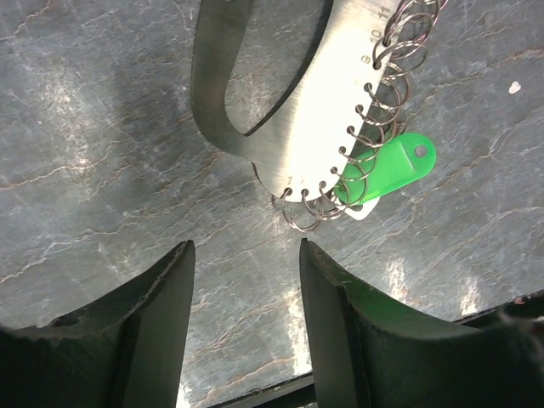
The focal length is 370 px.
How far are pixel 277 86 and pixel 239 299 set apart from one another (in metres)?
0.11

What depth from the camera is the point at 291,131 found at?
0.17m

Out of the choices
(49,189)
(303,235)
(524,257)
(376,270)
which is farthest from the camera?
(524,257)

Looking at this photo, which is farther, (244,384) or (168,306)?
(244,384)

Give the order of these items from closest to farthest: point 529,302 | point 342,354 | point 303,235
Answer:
1. point 342,354
2. point 303,235
3. point 529,302

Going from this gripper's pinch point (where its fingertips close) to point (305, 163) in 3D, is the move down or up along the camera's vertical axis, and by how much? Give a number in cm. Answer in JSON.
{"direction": "up", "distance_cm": 3.8}

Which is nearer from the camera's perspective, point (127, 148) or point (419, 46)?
point (127, 148)

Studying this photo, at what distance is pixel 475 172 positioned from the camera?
21.3 cm

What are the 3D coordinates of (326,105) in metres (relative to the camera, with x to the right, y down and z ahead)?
(0.024, -0.044, 0.165)

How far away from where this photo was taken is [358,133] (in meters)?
0.18

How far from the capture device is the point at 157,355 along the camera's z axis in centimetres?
8.5

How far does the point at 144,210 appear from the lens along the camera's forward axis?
0.16m

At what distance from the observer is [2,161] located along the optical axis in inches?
5.45

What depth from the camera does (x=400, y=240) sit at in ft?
0.70

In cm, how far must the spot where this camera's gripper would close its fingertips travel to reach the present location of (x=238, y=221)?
3.3

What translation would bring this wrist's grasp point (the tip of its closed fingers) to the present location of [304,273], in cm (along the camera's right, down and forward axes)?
(2.2, 0.7, -1.2)

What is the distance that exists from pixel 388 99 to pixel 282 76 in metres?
0.06

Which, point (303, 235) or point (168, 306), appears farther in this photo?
point (303, 235)

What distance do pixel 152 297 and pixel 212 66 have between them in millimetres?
101

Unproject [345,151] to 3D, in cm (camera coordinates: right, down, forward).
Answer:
(3.4, -2.5, 17.5)

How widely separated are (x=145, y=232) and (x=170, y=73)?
7.1cm

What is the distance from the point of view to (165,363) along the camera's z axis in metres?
0.09

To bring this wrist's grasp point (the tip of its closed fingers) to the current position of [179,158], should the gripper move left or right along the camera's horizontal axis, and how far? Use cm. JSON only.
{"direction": "left", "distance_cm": 3.0}

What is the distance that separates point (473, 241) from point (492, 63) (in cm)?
10.5

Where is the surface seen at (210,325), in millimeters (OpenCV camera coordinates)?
(-33, 65, 196)

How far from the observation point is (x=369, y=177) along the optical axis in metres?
0.18

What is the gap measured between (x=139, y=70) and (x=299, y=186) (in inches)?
3.40
